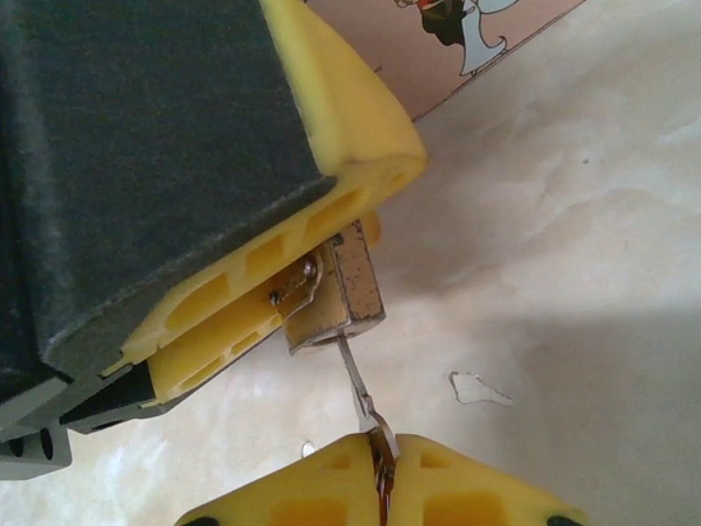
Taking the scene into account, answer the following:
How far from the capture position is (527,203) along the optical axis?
0.121m

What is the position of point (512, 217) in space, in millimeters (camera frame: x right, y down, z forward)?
(40, -11, 123)

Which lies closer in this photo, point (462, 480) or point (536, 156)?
point (462, 480)

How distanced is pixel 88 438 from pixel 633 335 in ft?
0.738

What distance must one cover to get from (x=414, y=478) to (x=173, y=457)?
0.136 meters

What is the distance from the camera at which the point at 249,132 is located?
63 mm

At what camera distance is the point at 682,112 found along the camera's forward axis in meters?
0.104

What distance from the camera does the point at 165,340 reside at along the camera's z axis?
73 mm

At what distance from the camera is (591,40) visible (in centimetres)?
12.4

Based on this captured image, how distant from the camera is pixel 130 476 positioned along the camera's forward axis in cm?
19.4

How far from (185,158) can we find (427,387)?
0.281 ft

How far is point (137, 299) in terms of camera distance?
0.181 feet

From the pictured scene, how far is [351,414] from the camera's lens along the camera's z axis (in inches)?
5.33

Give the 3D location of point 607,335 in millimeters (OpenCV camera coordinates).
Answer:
(52, 15, 99)

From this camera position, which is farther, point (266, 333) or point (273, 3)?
point (266, 333)

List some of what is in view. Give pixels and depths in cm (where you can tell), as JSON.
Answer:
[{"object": "pink tin", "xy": [476, 14], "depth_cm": 12.5}, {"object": "key", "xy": [359, 391]}, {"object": "padlock", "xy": [342, 298], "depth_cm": 9.0}]

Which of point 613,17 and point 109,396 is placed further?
point 613,17

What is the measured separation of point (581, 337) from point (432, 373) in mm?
37
